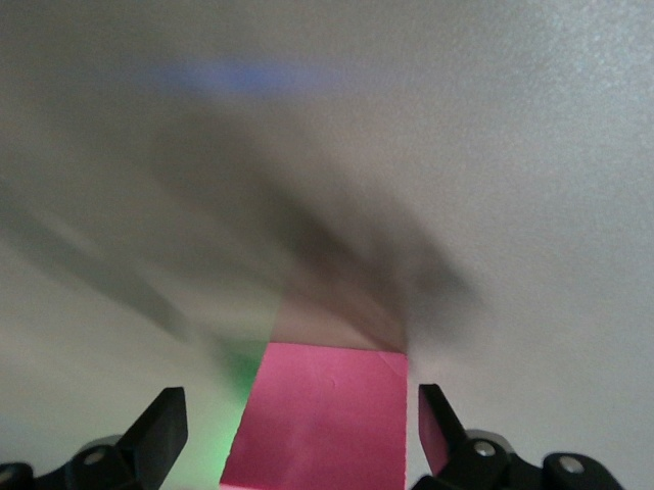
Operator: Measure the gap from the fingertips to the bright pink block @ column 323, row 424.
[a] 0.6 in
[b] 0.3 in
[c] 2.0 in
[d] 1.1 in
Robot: d
